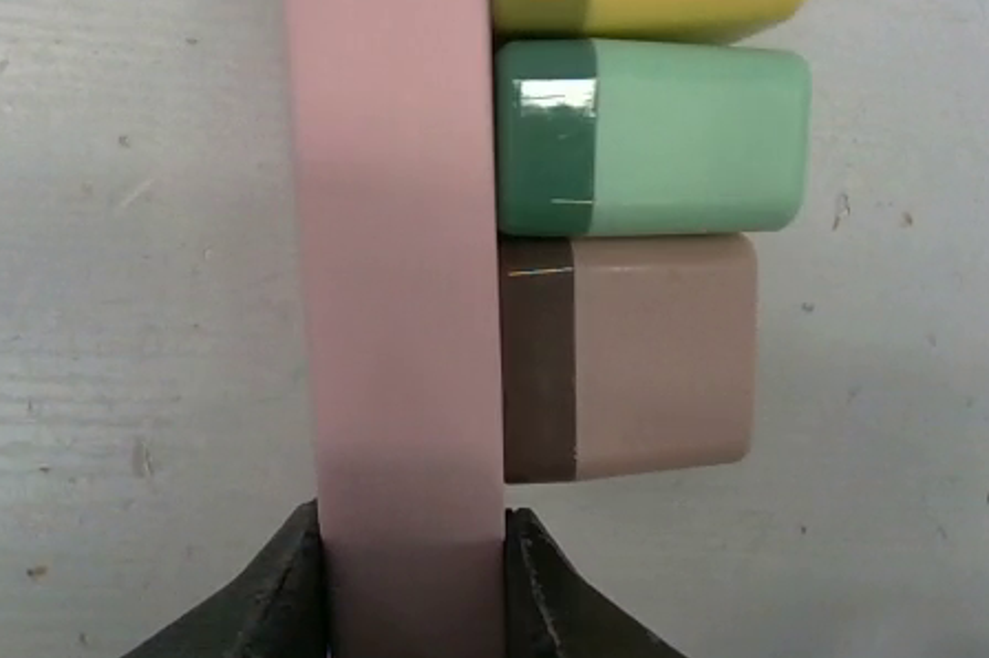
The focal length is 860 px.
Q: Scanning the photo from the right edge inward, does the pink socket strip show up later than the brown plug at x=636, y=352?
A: yes
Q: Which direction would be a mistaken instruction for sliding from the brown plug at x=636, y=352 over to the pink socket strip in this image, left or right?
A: right
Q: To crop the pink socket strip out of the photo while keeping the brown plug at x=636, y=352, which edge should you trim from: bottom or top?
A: top
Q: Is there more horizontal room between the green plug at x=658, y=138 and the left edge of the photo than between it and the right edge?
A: yes
